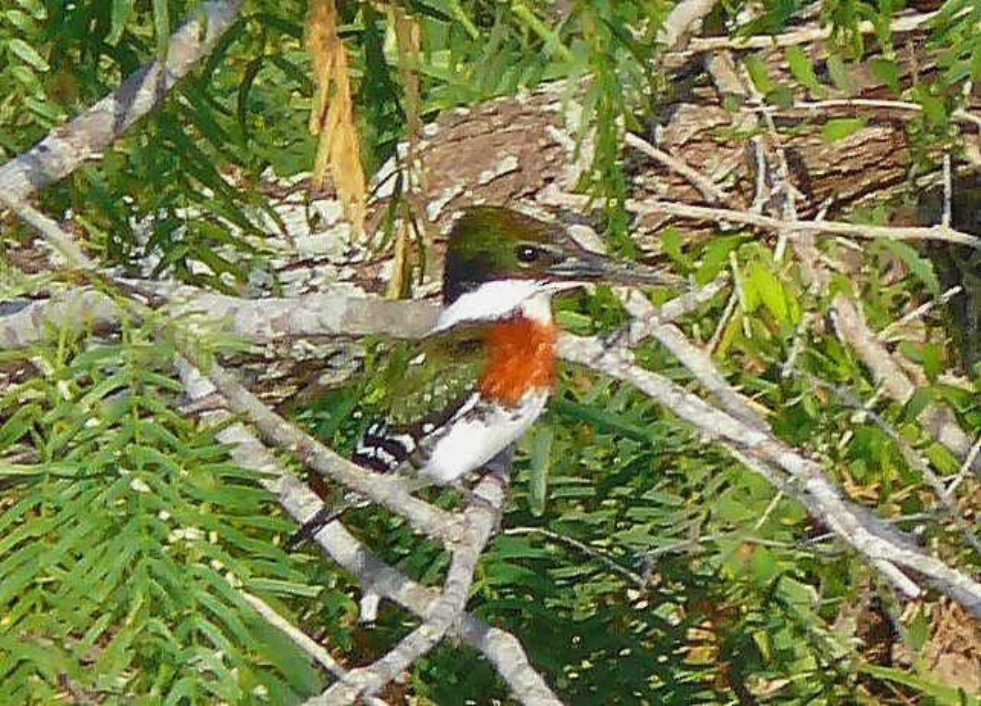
Not the pixel distance, the real one: how far is the thin twig located at x=802, y=34 from the bird located at x=482, y=350, in centimetres?
21 centimeters
How far is the bird located at x=482, y=350 from where the picture was taken, in centimetres?
93 centimeters
